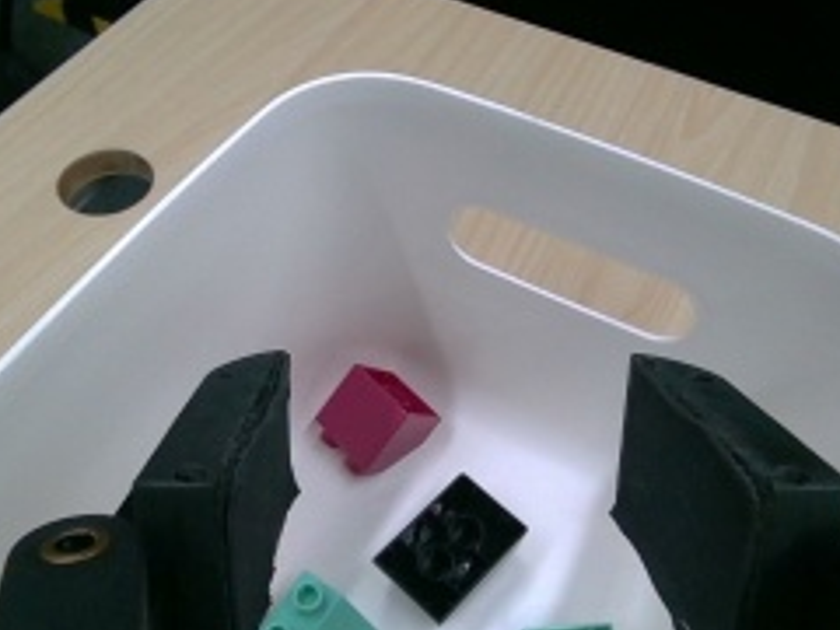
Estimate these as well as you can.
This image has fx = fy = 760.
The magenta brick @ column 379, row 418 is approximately 0.037 m in width.
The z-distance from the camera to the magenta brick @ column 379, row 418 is 0.291 m.
